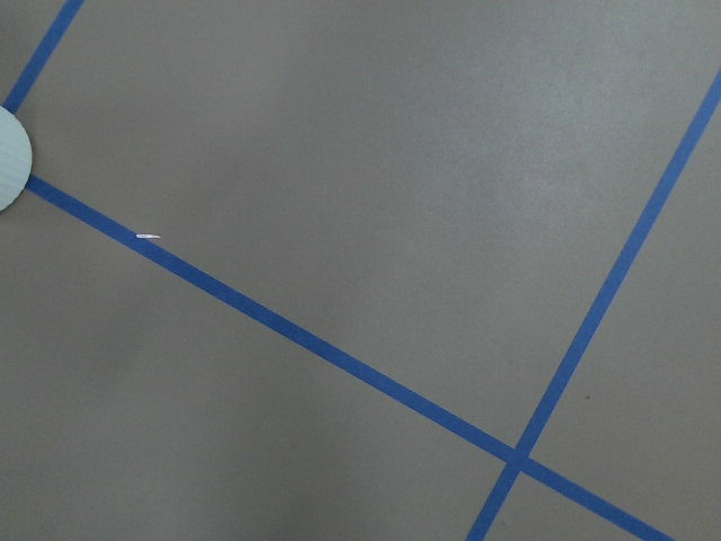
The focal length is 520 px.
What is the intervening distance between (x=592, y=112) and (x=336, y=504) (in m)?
0.302

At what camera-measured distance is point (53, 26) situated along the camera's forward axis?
335 millimetres

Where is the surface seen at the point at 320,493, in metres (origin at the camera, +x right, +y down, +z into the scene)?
(-0.026, 0.139, 0.323)

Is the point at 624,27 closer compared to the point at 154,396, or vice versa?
the point at 154,396

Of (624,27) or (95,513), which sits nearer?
(95,513)

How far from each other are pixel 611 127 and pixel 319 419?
0.881 ft

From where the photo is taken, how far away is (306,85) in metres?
0.339

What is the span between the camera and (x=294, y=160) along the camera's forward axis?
1.100ft

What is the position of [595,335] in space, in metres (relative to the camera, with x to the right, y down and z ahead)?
(0.150, 0.043, 0.335)

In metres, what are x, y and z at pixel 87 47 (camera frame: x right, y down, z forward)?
(-0.177, -0.143, 0.335)

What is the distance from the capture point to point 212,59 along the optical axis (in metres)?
0.338

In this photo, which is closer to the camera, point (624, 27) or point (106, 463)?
point (106, 463)

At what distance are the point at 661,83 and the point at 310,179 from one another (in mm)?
243

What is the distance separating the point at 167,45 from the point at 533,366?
31.4cm

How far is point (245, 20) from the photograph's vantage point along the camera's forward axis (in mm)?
340

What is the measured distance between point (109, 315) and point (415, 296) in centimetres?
19.2

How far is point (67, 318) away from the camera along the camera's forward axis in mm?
324

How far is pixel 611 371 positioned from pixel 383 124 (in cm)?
21.6

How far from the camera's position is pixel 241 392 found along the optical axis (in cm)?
32.5

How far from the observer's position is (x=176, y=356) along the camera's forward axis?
12.79 inches

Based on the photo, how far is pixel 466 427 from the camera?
328 mm
